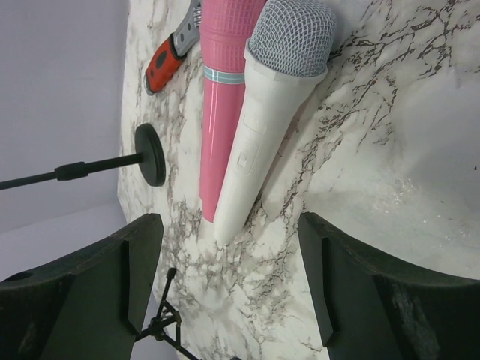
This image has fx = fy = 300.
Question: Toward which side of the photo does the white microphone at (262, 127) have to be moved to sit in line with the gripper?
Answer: left

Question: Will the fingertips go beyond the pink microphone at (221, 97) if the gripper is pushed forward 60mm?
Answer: no

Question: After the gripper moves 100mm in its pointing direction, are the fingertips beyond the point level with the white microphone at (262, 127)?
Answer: yes

